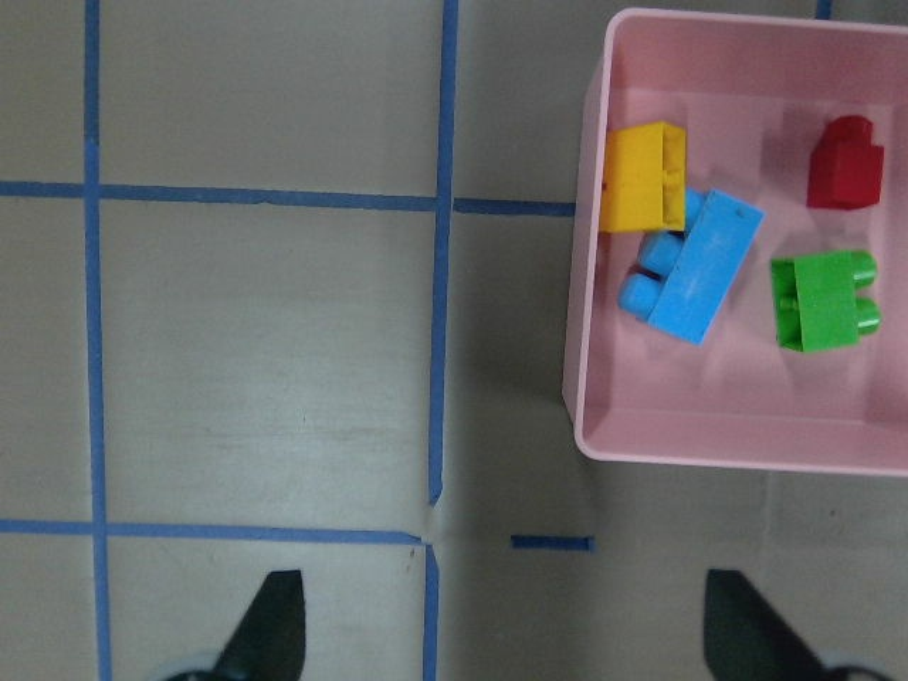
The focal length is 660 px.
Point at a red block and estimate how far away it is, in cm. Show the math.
Pixel: (846, 159)
Opposite edges: (843, 209), (850, 117)
Size in pixels = sqrt((850 - 843)^2 + (209 - 117)^2) = 92 px
Physical size: about 6.0 cm
Distance from the camera = focal length * physical size / size in pixels = 660 * 6.0 / 92 = 43.0 cm
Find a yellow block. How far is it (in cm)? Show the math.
Pixel: (644, 155)
Opposite edges: (642, 231), (644, 126)
Size in pixels = sqrt((644 - 642)^2 + (231 - 126)^2) = 105 px
Physical size: about 6.6 cm
Distance from the camera = focal length * physical size / size in pixels = 660 * 6.6 / 105 = 41.5 cm
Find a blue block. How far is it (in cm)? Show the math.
Pixel: (676, 297)
Opposite edges: (655, 327), (721, 194)
Size in pixels = sqrt((721 - 655)^2 + (327 - 194)^2) = 148 px
Physical size: about 9.4 cm
Distance from the camera = focal length * physical size / size in pixels = 660 * 9.4 / 148 = 41.9 cm
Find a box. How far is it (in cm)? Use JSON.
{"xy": [755, 85], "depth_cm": 43.1}
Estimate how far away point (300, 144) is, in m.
0.452
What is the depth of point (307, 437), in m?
0.475
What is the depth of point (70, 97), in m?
0.448
